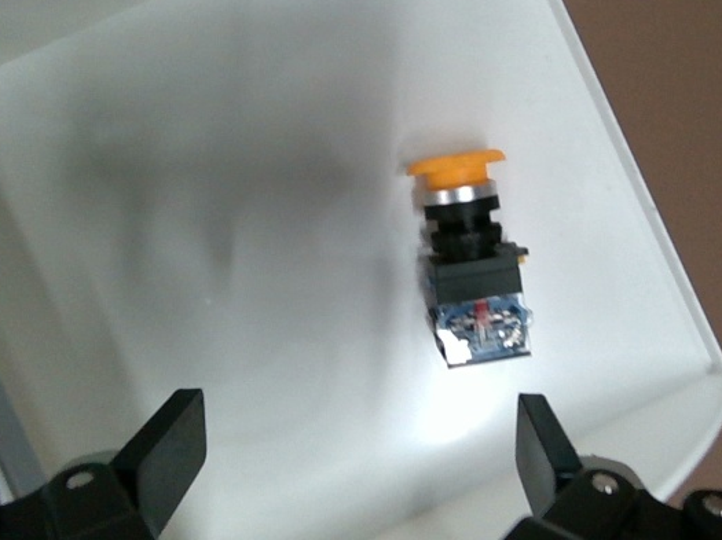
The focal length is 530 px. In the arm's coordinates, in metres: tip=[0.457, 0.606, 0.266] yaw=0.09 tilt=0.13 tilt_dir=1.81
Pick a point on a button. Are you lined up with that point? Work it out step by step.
Button: pixel (469, 259)
Going straight down, the gripper lands at: (377, 353)
Error right in the image ≈ 0.038 m
Error up in the image ≈ 0.042 m
Image right, in the arm's axes = (cos(yaw), sin(yaw)) = (cos(0.09), sin(0.09)) = (0.996, 0.090)
Image up, in the arm's axes = (-sin(yaw), cos(yaw)) = (-0.090, 0.996)
Move = error right × image right + error up × image up = 0.038 × (0.996, 0.090) + 0.042 × (-0.090, 0.996) = (0.034, 0.045) m
Target = tip + move = (0.457, 0.606) + (0.034, 0.045) = (0.491, 0.651) m
Length of the move = √(0.034² + 0.045²) = 0.056 m
Lined up (within 0.02 m)? 0.056 ≥ 0.02, so no
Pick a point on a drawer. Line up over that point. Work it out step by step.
Drawer: pixel (165, 102)
Going straight down, the gripper lands at: (377, 353)
Error right in the image ≈ -0.087 m
Error up in the image ≈ 0.107 m
Image right, in the arm's axes = (cos(yaw), sin(yaw)) = (cos(0.09), sin(0.09)) = (0.996, 0.090)
Image up, in the arm's axes = (-sin(yaw), cos(yaw)) = (-0.090, 0.996)
Move = error right × image right + error up × image up = -0.087 × (0.996, 0.090) + 0.107 × (-0.090, 0.996) = (-0.096, 0.099) m
Target = tip + move = (0.457, 0.606) + (-0.096, 0.099) = (0.361, 0.705) m
Length of the move = √((-0.096)² + 0.099²) = 0.138 m
Lined up before moving (within 0.02 m)? 0.138 ≥ 0.02, so no
